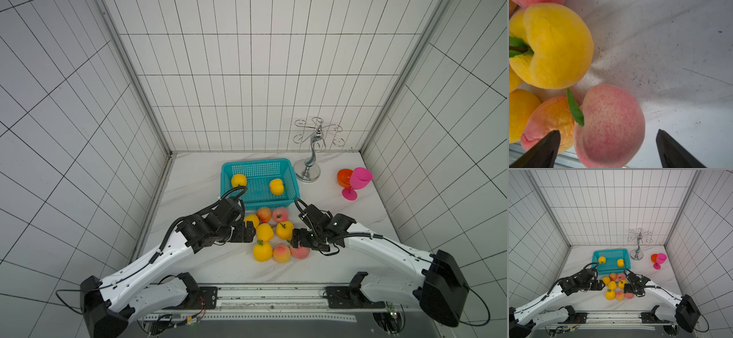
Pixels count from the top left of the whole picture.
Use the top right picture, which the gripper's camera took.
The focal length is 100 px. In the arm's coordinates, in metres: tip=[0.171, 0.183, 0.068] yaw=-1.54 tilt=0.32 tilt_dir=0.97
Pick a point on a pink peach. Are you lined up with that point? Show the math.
Pink peach: pixel (613, 113)
Where the gripper would land: (609, 136)
Error right in the image ~ 0.005 m
Error up in the image ~ 0.027 m
Image right, in the arm's axes = (cos(yaw), sin(yaw)) = (cos(-1.54), sin(-1.54)) = (0.031, -1.000)
Image up, in the arm's axes = (-sin(yaw), cos(yaw)) = (1.000, 0.031)
Move = error right * image right + error up * image up = 0.005 * (0.031, -1.000) + 0.027 * (1.000, 0.031) = (0.027, -0.004) m
Target = tip + move = (0.171, 0.183) + (0.027, -0.004) = (0.198, 0.179) m
Length of the move = sqrt(0.027**2 + (-0.004)**2) = 0.027 m
Lined up (within 0.02 m)? 0.027 >= 0.02, so no
